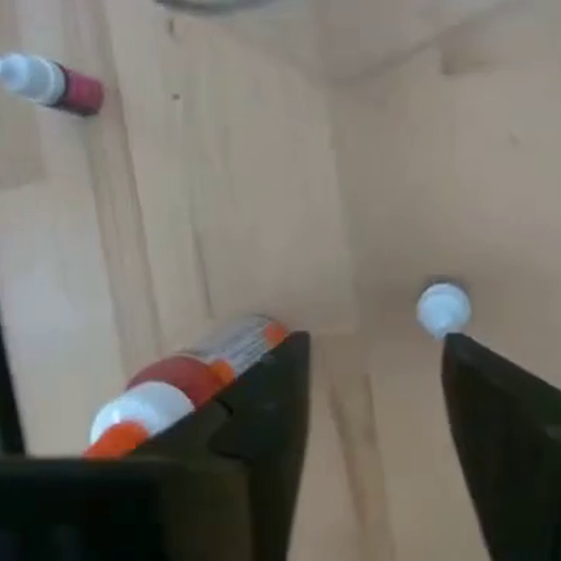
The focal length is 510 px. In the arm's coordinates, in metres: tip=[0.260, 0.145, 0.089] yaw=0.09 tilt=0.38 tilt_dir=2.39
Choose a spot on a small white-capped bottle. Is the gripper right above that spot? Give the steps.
Small white-capped bottle: pixel (443, 309)
Spot straight below the gripper: (419, 309)
Gap right in the image ≈ 0.009 m
Gap up in the image ≈ 0.001 m
Image right, in the arm's axes = (cos(yaw), sin(yaw)) = (cos(0.09), sin(0.09)) = (0.996, 0.090)
Image up, in the arm's axes = (-sin(yaw), cos(yaw)) = (-0.090, 0.996)
Move = gap right × image right + gap up × image up = 0.009 × (0.996, 0.090) + 0.001 × (-0.090, 0.996) = (0.009, 0.002) m
Goal = tip + move = (0.260, 0.145) + (0.009, 0.002) = (0.269, 0.147) m
Distance to move = √(0.009² + 0.002²) = 0.009 m
Lined up (within 0.02 m)? 0.009 < 0.02, so yes
